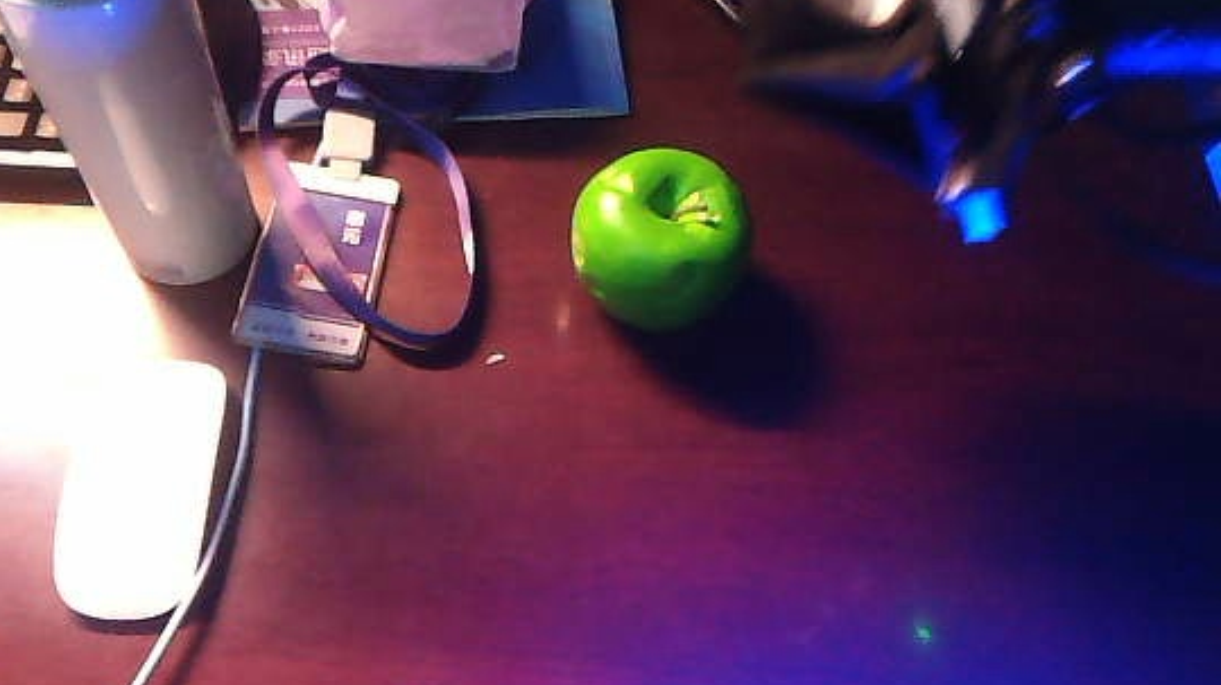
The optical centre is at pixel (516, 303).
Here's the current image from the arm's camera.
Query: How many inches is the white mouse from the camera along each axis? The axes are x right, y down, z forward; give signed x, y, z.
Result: [-6.2, 2.3, 17.3]
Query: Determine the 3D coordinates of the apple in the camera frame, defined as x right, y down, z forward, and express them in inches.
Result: [2.5, -1.5, 17.6]
